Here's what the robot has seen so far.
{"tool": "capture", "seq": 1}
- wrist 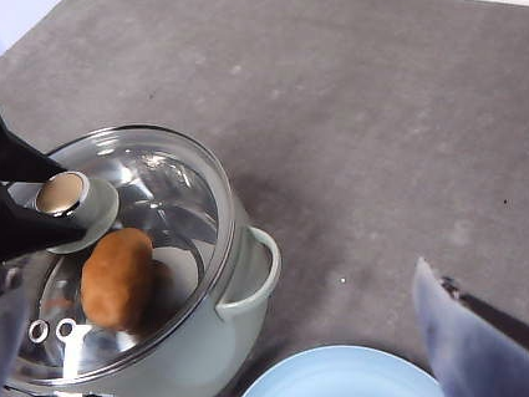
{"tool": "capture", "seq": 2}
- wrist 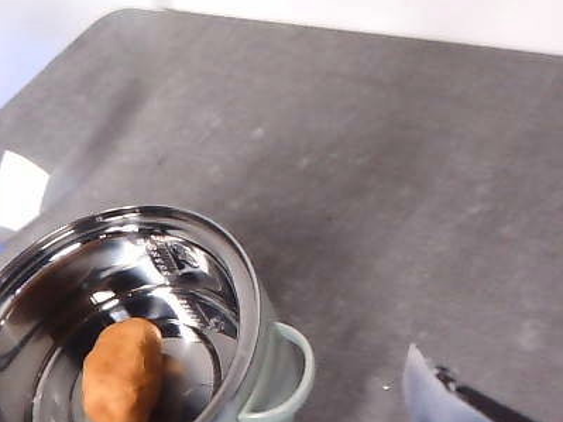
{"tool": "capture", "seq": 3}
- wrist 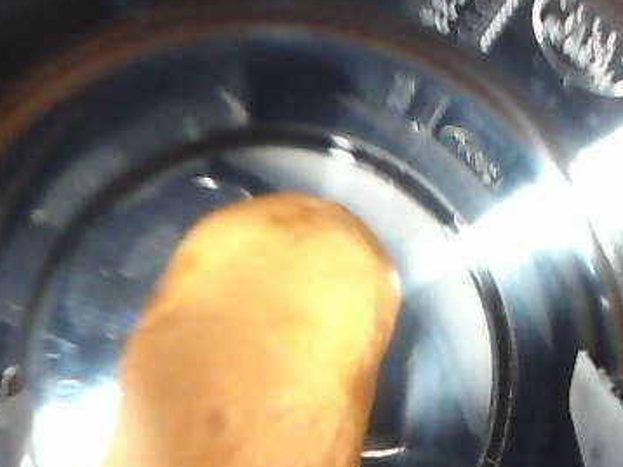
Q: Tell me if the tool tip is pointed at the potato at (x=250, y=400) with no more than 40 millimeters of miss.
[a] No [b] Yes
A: [b]
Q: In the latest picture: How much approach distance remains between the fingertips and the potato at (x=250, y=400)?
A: 19 millimeters
